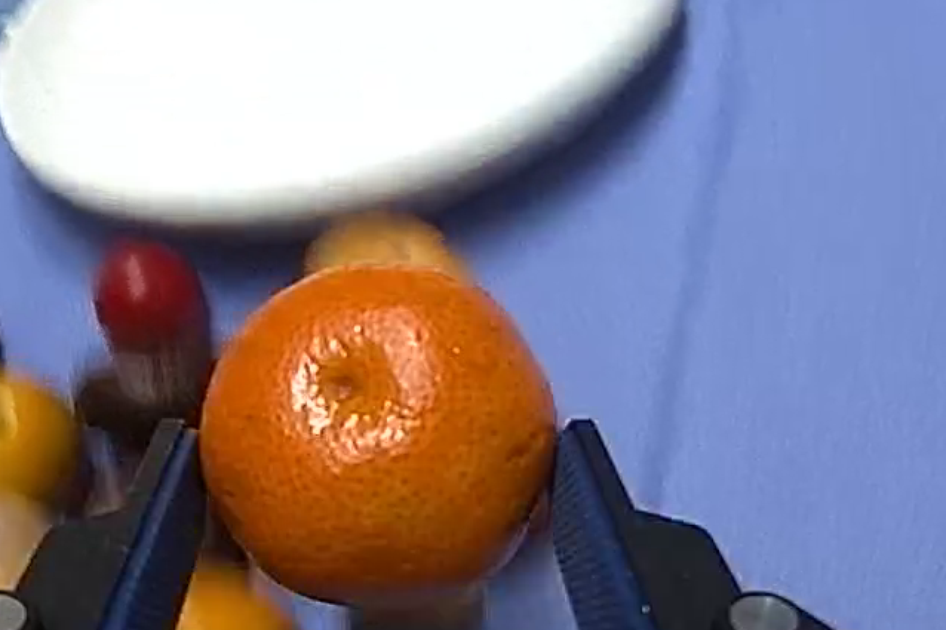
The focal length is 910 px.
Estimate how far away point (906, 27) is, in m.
0.27
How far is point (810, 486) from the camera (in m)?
0.18
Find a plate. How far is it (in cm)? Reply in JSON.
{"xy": [340, 15], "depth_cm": 33.7}
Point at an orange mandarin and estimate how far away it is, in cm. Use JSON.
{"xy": [378, 430], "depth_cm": 10.3}
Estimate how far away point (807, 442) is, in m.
0.19
